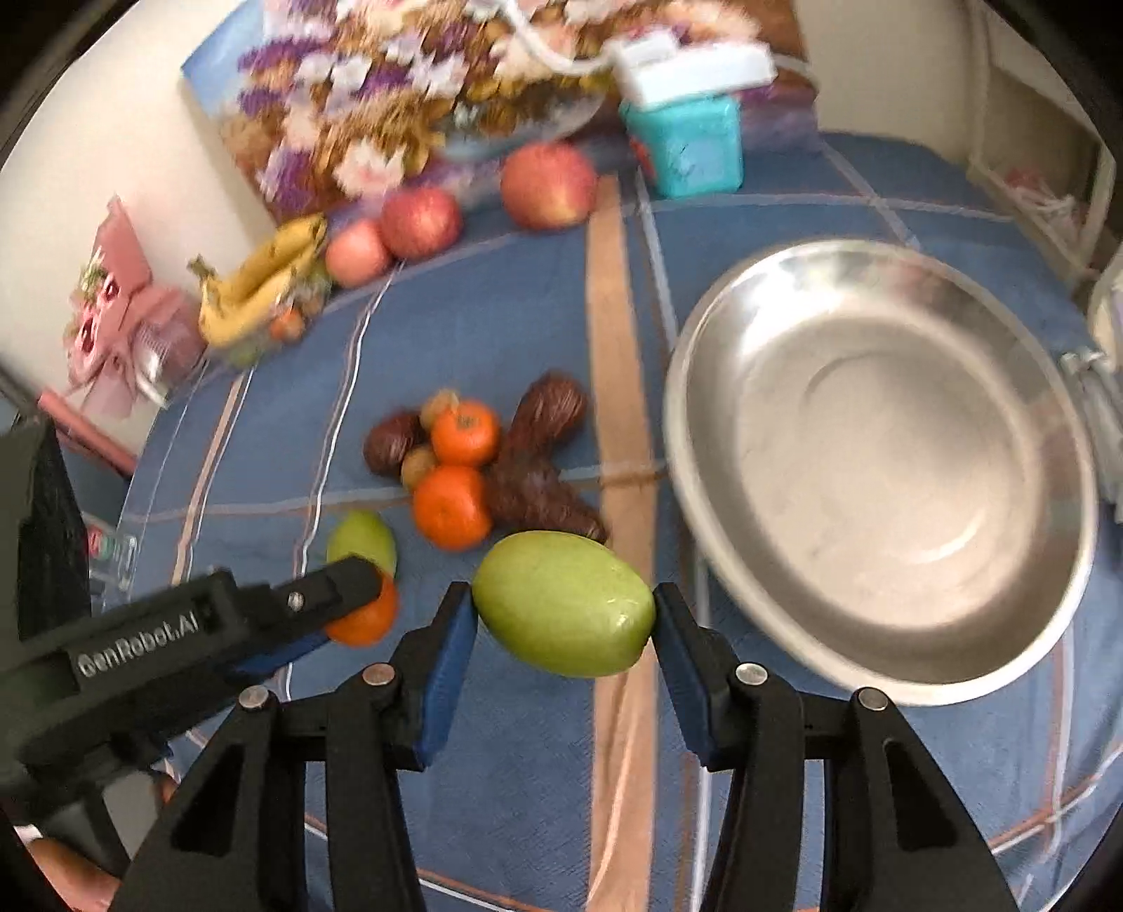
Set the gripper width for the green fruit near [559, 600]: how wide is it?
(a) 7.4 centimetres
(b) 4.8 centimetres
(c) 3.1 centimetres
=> b
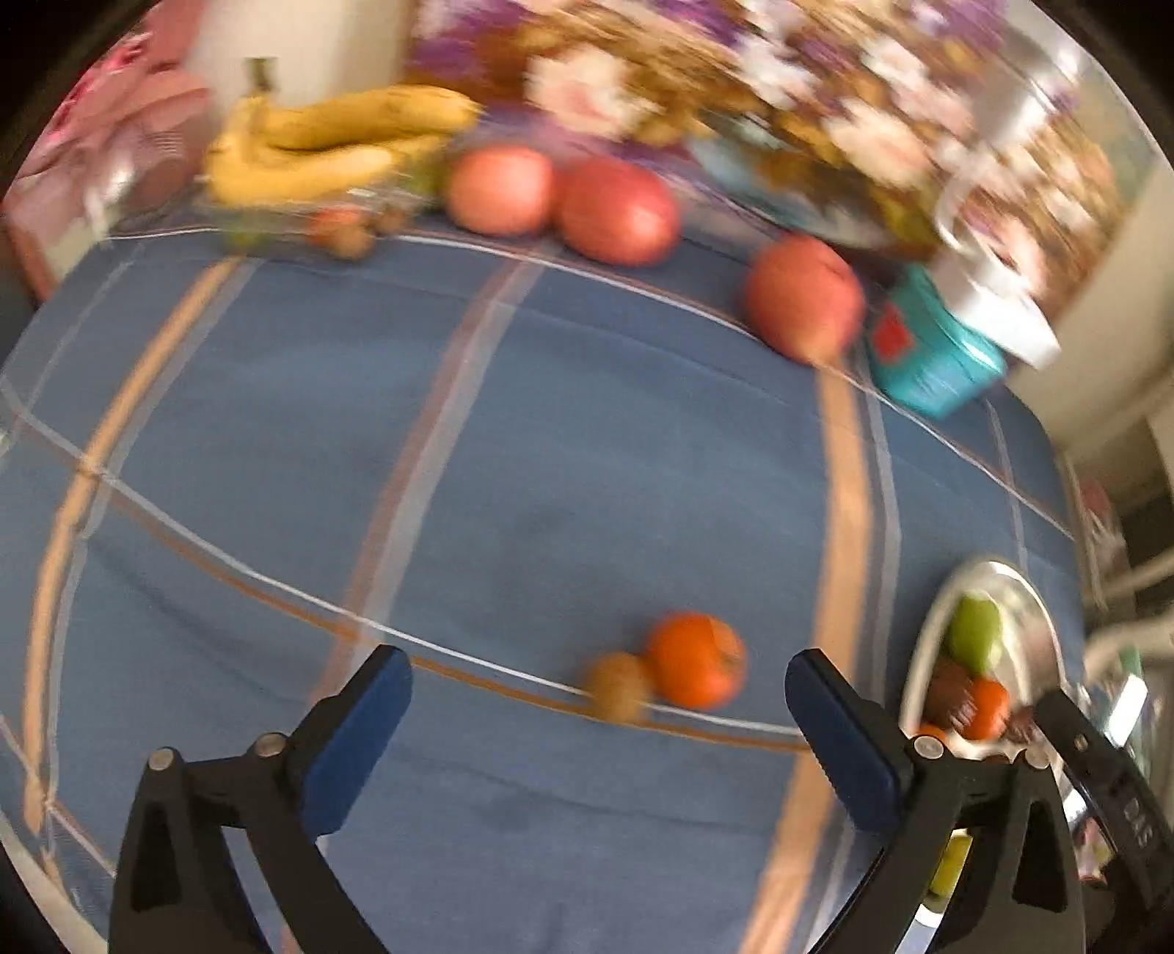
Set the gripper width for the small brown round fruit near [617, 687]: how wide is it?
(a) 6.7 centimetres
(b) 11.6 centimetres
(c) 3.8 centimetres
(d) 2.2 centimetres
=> d
